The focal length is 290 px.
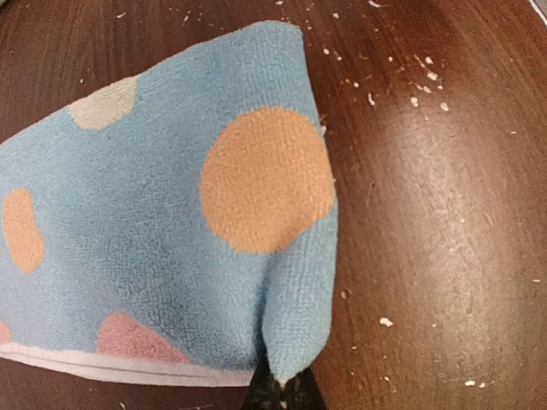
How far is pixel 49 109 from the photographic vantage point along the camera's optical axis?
0.133 meters

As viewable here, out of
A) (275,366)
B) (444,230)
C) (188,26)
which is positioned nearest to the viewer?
(275,366)

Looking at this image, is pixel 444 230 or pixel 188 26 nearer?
pixel 444 230

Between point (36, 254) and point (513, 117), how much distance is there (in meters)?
0.236

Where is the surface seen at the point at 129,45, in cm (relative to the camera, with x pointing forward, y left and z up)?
(12.7, 8.5, 9.4)

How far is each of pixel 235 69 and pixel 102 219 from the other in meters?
0.080

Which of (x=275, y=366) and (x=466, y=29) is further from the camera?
(x=466, y=29)

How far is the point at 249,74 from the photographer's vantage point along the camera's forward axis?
3.52 inches

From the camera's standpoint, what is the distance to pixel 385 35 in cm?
10.7

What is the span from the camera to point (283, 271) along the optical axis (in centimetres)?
8.3

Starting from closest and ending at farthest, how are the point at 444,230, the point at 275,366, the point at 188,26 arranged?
the point at 275,366, the point at 444,230, the point at 188,26

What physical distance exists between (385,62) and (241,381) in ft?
0.463

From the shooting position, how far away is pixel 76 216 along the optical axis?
10.6 centimetres

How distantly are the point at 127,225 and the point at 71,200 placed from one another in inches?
1.37

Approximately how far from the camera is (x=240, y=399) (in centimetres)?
10.0

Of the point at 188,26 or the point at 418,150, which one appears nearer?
the point at 418,150

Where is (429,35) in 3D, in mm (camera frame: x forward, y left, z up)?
(104, -69, 83)

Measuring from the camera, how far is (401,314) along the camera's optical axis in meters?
0.095

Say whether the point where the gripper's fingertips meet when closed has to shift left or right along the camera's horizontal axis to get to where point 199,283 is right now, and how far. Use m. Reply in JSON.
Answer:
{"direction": "left", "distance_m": 0.030}

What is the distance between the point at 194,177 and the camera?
9.8cm

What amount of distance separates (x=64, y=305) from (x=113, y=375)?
0.040 m

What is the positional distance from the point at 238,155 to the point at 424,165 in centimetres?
6.9

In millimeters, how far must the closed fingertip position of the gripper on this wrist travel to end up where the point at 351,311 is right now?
31

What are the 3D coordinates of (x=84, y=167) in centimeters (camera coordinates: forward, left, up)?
(10.6, 8.7, 2.0)

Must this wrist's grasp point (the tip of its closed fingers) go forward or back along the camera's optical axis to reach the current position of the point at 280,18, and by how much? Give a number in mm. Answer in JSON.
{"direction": "forward", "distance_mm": 22}

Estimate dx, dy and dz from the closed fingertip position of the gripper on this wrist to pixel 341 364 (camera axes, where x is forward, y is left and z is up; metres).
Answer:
(0.003, -0.022, -0.004)

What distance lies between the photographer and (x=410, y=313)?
0.311 feet
